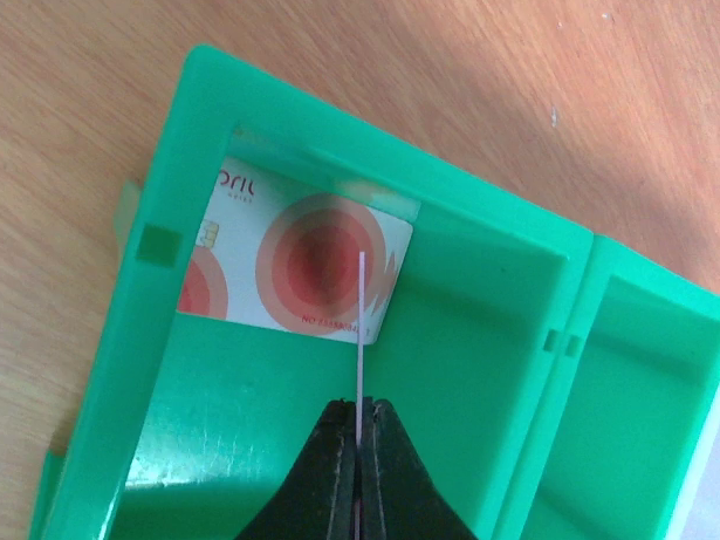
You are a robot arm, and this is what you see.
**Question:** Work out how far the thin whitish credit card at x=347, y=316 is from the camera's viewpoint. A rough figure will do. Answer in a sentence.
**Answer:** The thin whitish credit card at x=347, y=316 is at a depth of 18 centimeters.

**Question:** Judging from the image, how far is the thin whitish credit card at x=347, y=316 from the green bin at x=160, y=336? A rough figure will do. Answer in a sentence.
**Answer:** The direct distance between the thin whitish credit card at x=347, y=316 and the green bin at x=160, y=336 works out to 11 centimeters.

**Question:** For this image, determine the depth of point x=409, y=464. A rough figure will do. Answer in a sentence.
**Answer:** Judging by eye, point x=409, y=464 is 7 centimeters from the camera.

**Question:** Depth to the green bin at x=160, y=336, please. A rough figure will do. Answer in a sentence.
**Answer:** Measured from the camera, the green bin at x=160, y=336 is 8 centimeters away.

